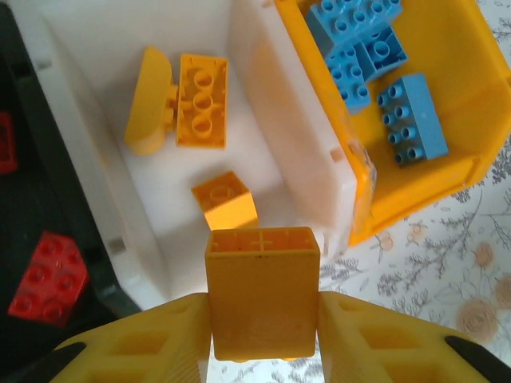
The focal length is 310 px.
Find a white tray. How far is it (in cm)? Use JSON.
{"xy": [160, 192], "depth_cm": 21.3}
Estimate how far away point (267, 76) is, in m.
0.184
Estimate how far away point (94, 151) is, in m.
0.140
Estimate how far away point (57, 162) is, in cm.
13.4
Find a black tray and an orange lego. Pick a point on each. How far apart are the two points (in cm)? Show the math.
Black tray: at (24, 200), depth ≈ 19.6 cm
Orange lego: at (263, 291), depth ≈ 8.7 cm
Offset across the image ≈ 15.2 cm
Depth offset = 19.6 - 8.7 = 10.9 cm
Total distance = √(offset across the image² + depth offset²) = √(15.2² + 10.9²) = 18.7 cm
